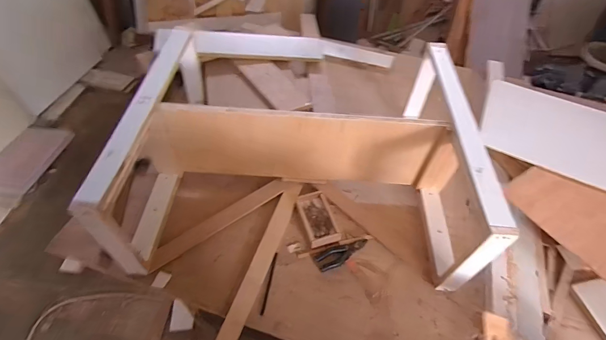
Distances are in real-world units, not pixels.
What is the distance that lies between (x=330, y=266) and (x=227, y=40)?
2.791ft

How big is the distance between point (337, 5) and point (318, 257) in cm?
211.1

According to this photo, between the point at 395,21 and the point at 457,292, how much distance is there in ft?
7.673

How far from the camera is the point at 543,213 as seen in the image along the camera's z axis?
0.867 meters

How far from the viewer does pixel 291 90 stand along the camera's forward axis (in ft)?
3.753

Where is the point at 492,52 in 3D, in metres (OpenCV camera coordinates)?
(1.247, -0.770, 2.243)

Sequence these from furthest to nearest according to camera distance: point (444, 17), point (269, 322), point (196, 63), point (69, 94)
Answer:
point (444, 17), point (69, 94), point (196, 63), point (269, 322)

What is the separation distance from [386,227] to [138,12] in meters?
2.357

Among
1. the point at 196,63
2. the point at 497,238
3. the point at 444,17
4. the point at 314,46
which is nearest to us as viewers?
the point at 497,238

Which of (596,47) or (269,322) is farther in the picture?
(596,47)

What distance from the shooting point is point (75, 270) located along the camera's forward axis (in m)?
1.433

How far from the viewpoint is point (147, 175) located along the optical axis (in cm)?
102.9

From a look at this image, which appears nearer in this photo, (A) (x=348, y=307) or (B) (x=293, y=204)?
(A) (x=348, y=307)

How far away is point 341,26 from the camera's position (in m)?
2.532

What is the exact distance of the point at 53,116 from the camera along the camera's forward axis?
1.869 m

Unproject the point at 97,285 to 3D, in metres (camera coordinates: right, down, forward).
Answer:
(-0.852, 0.482, 1.418)

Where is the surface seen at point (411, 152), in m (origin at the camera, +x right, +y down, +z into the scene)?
(0.274, -0.044, 0.862)

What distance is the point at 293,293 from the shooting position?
0.794 metres

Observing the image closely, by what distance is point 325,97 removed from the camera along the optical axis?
118.3 cm

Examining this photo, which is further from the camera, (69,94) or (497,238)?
(69,94)

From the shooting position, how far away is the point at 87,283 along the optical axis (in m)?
1.419

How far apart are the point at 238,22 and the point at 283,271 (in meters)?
1.330

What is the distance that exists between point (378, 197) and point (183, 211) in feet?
1.744
